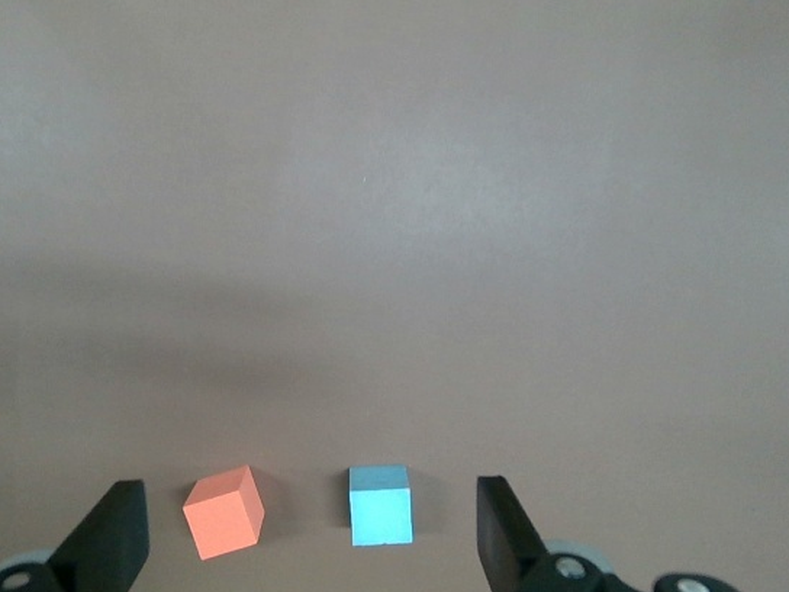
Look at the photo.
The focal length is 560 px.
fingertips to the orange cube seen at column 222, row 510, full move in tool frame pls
left: 11.2 cm, down: 21.2 cm, forward: 37.0 cm
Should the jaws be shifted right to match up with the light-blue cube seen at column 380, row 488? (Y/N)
Y
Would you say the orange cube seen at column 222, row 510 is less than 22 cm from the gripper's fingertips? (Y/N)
N
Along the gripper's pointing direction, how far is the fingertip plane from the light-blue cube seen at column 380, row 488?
38.2 cm
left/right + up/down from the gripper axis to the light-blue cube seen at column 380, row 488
right: 4.5 cm, down: 19.5 cm
